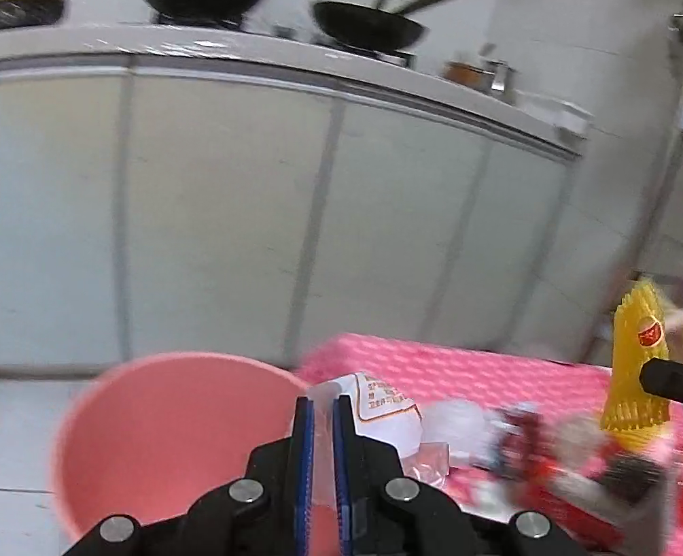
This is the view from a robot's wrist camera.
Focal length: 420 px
distance camera the mat at column 463, row 367
Answer in a sentence.

It's about 0.417 metres away.

Find the distance between the pink bin at column 165, row 455 and the mat at column 463, row 367. Tell me briefly.

Around 0.318 metres, point to point.

Can you tell how far the surface at column 149, row 241 is from the camera? Tell me briefly.

Close to 0.756 metres.

Length of the straight line joining the surface at column 427, row 50 and the surface at column 201, row 518? Tell me briefly.

approx 1.573 metres

What distance separates the surface at column 107, row 490 from the camera? Tell me briefly.

Around 0.289 metres.

Please report the distance between the lens and the pink bin at column 165, row 455. Tell me briefly.

Roughly 0.363 metres from the viewpoint.

